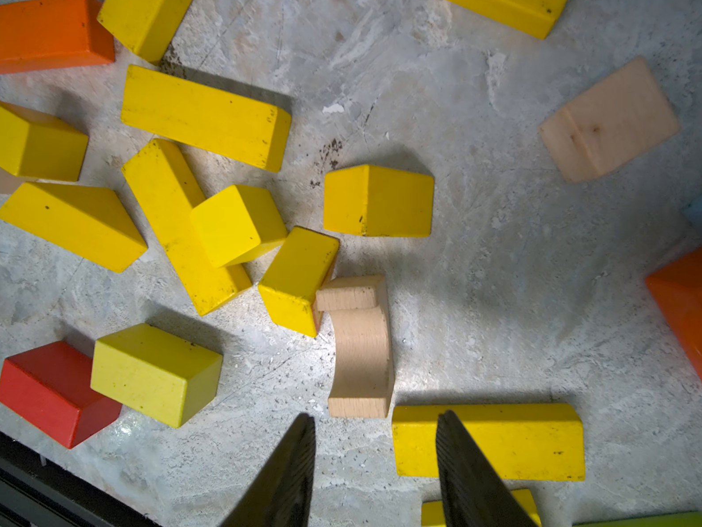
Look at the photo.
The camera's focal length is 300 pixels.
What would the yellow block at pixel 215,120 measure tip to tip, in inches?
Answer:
3.6 inches
